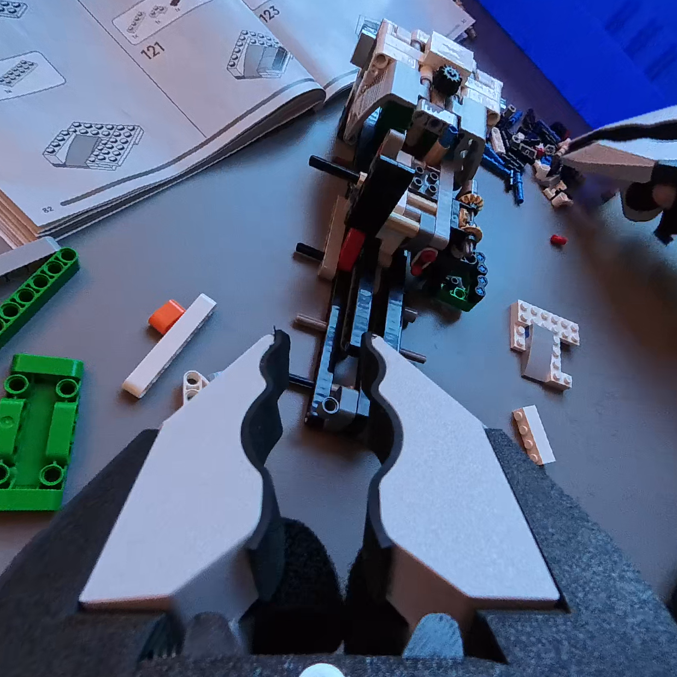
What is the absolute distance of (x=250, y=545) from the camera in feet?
0.218

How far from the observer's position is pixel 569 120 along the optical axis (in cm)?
40.8

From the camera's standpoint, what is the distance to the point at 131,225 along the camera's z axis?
0.684 feet

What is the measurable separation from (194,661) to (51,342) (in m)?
0.162

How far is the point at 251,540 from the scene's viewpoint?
67 millimetres

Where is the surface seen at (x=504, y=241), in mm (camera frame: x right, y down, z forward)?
(111, -62, 308)

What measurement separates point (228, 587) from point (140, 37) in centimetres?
27.6

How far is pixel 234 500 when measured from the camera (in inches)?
2.95

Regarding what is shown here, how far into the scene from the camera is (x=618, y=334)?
0.314 meters

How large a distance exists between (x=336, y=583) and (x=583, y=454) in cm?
17.2

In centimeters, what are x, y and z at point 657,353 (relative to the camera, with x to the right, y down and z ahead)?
(22.7, 1.4, 32.2)

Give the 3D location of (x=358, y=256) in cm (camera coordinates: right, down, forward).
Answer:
(0.9, -4.0, 23.4)

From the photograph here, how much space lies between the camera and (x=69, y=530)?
68 millimetres

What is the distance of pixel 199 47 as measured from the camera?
0.249m

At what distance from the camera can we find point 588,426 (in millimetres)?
266
